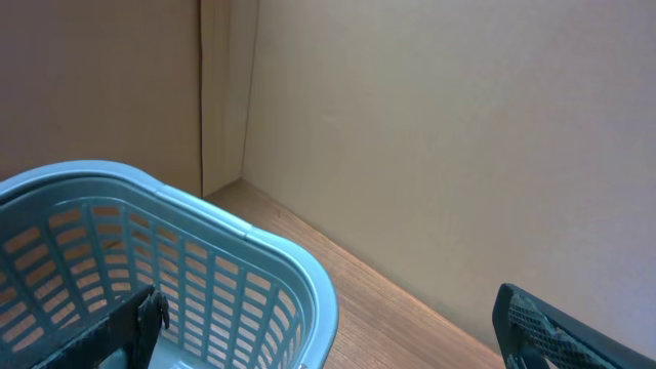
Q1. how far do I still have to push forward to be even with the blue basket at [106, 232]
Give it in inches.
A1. Around 8.9 in forward.

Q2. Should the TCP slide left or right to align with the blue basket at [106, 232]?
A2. Confirmed: left.

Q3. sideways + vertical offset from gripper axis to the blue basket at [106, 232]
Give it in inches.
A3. The gripper should go 9.4 in left and 5.1 in down.

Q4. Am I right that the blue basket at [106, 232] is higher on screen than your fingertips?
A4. Yes.

